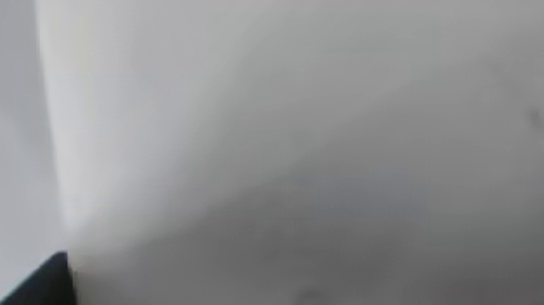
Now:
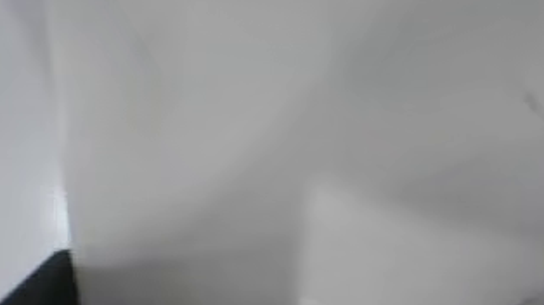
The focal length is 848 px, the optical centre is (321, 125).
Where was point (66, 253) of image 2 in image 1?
on the gripper
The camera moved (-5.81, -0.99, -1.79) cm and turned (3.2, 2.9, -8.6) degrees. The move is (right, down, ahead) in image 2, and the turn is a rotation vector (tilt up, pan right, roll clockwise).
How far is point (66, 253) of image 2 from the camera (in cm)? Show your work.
Match in image 1: it moves with the camera, so can't triangulate
Depth: about 11.3 cm
